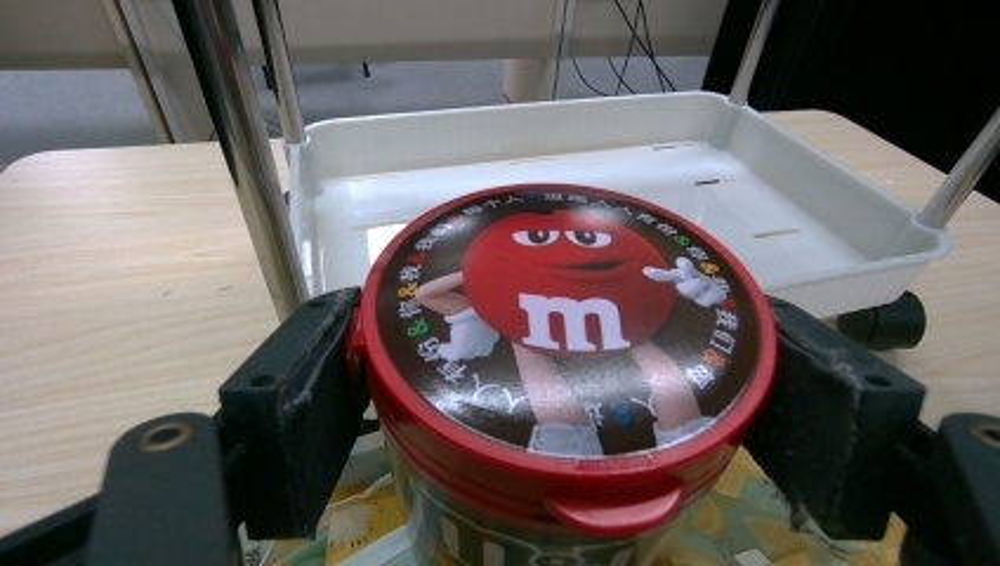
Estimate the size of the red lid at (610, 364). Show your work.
Actual span ≈ 5.7 cm
Edges: (363, 309), (763, 398)
Apparent span = √((763 - 363)² + (398 - 309)²) = 410 px
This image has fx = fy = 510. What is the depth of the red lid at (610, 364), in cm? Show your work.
Depth = focal length × actual span / apparent span = 510 × 5.7 / 410 = 7.1 cm
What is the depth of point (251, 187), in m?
0.138
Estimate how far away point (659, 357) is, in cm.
7.1
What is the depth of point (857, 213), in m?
0.303
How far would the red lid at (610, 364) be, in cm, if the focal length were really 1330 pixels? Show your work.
Depth = focal length × actual span / apparent span = 1330 × 5.7 / 410 = 18.5 cm
